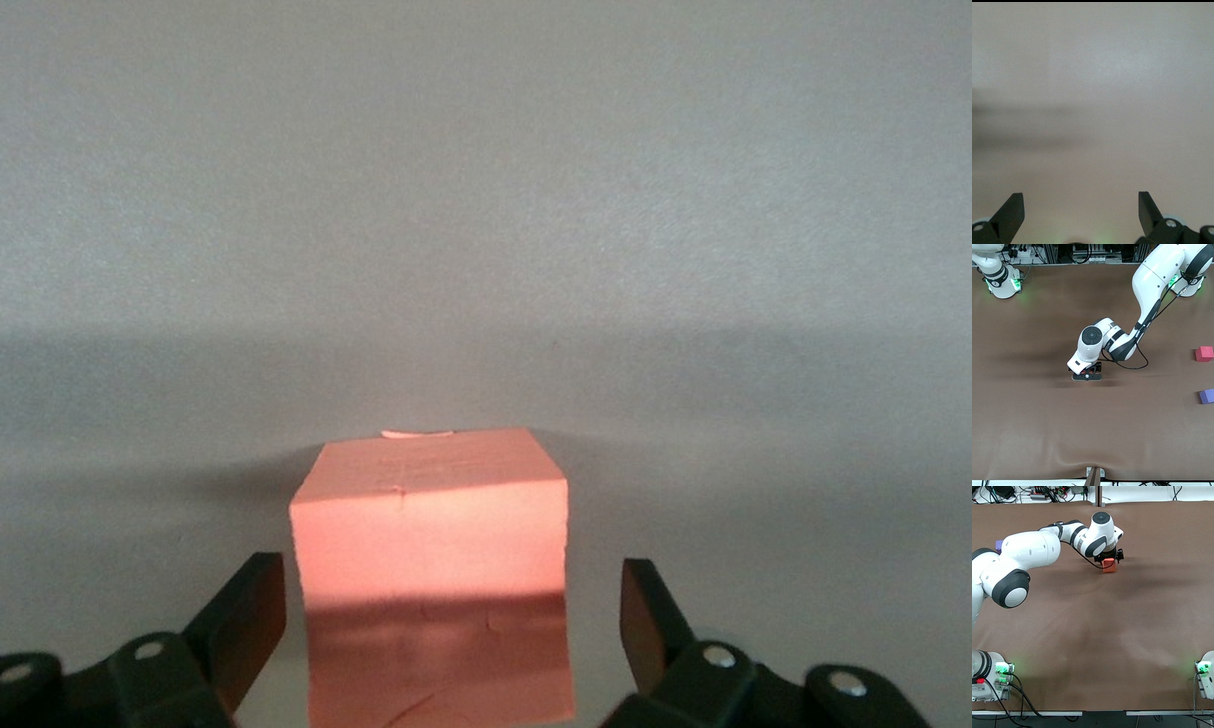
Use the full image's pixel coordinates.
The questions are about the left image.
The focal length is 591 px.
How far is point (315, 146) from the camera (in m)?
0.17
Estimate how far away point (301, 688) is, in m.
0.18
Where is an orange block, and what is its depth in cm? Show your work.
Location: (434, 569)
Opposite edges: (299, 583), (565, 576)
Size in pixels = √((565 - 299)² + (583 - 576)²) = 266 px
Physical size ≈ 5.7 cm
Depth = focal length × physical size / size in pixels = 591 × 5.7 / 266 = 12.7 cm
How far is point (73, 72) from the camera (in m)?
0.16
